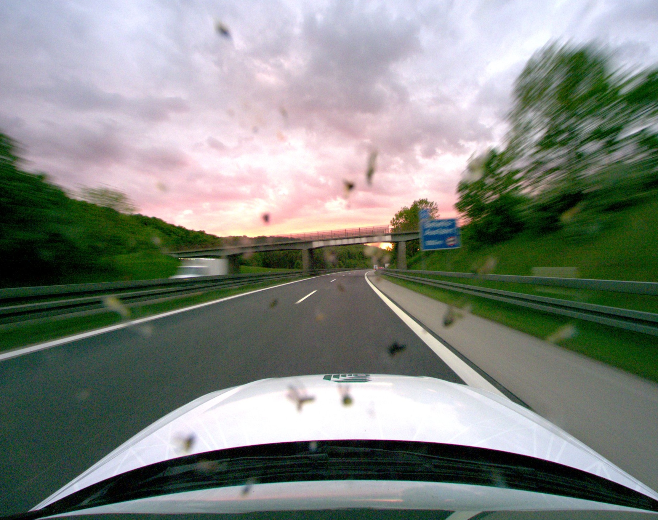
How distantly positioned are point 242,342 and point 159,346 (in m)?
1.59

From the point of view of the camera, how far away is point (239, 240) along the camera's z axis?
49.4 m

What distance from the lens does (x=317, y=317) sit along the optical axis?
8.69 m

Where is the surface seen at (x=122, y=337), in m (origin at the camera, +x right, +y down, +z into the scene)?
(-4.64, 1.73, 6.72)

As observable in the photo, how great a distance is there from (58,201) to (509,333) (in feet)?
108

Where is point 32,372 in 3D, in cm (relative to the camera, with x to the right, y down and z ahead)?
(-445, 167, 453)

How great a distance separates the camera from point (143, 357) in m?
5.12

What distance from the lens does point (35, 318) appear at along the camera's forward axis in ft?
22.0

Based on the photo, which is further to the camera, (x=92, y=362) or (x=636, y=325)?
(x=92, y=362)

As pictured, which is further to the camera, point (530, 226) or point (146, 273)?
point (146, 273)

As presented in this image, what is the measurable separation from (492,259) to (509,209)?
8.40 metres

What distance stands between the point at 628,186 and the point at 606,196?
3.32 ft

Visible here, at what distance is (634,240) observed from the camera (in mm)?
9710

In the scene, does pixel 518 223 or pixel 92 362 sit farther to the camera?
pixel 518 223

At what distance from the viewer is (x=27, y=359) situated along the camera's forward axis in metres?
5.13

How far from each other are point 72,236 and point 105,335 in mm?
24787

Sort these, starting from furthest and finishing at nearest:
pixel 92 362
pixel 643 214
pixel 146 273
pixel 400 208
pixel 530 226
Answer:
pixel 400 208, pixel 146 273, pixel 530 226, pixel 643 214, pixel 92 362

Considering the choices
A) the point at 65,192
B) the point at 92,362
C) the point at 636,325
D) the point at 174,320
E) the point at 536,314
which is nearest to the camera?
the point at 636,325

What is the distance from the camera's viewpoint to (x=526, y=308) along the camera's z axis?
723 centimetres

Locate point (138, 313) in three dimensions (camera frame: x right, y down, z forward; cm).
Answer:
(-636, 177, 995)

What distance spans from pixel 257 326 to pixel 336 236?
38.8 metres

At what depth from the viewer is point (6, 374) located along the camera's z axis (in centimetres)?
451

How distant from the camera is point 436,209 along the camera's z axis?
6025 cm
